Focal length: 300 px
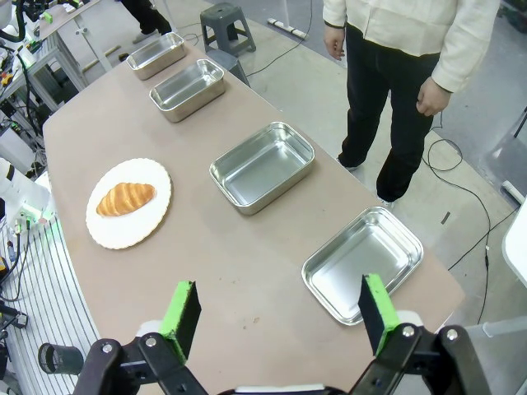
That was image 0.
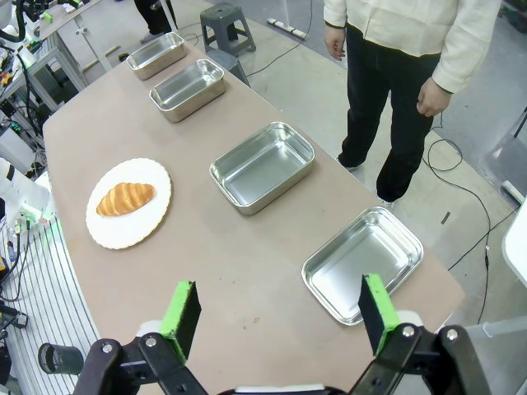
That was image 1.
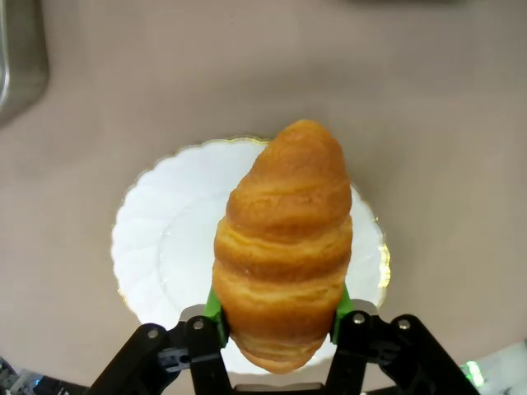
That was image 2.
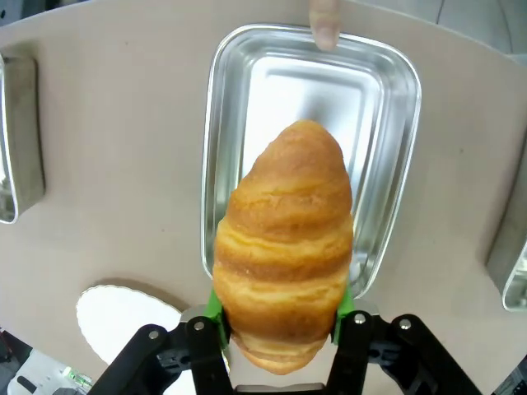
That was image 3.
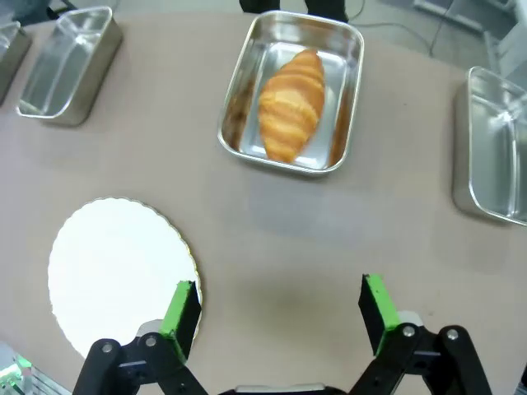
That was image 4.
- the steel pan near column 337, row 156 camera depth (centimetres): 29
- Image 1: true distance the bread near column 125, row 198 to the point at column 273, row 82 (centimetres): 177
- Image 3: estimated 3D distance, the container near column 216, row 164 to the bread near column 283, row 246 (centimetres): 11
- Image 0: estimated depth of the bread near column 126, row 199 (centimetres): 58
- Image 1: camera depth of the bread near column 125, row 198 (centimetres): 58
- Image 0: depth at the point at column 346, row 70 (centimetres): 203
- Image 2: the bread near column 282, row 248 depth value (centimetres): 10
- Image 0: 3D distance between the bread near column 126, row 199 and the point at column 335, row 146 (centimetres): 139
